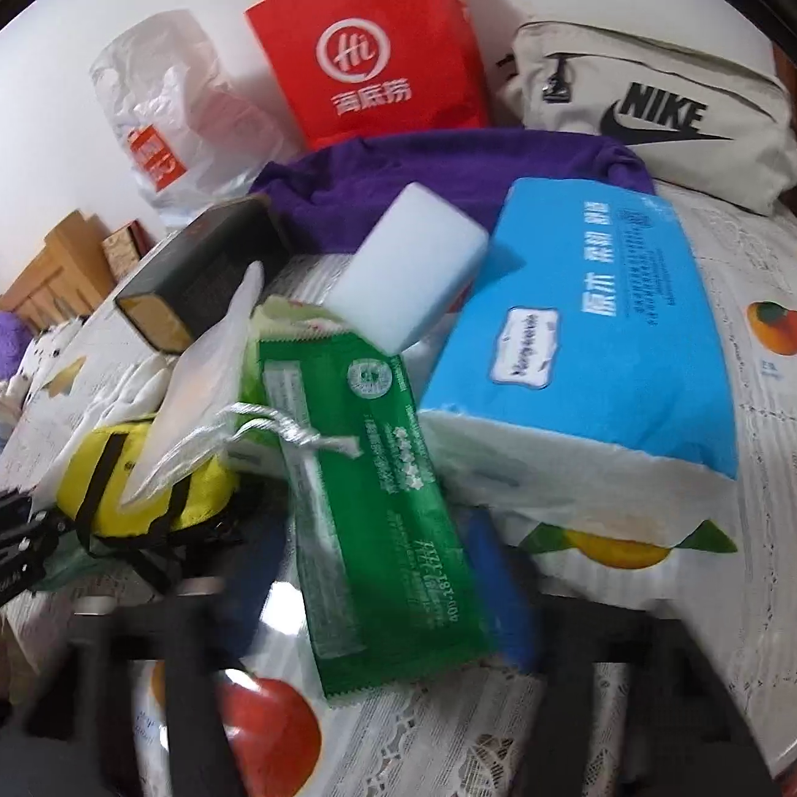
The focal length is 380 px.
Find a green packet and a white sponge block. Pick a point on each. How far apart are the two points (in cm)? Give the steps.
Green packet: pixel (386, 579), depth ≈ 9.9 cm
White sponge block: pixel (420, 255), depth ≈ 10.6 cm
Gap in the image plane ≈ 9.4 cm
Depth gap = 10.6 - 9.9 = 0.7 cm
Straight-line distance = √(gap in the image plane² + depth gap²) = √(9.4² + 0.7²) = 9.4 cm
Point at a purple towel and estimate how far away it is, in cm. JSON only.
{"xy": [331, 195], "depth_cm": 34.0}
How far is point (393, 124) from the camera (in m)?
0.337
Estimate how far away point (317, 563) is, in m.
0.099
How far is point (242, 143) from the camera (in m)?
0.361
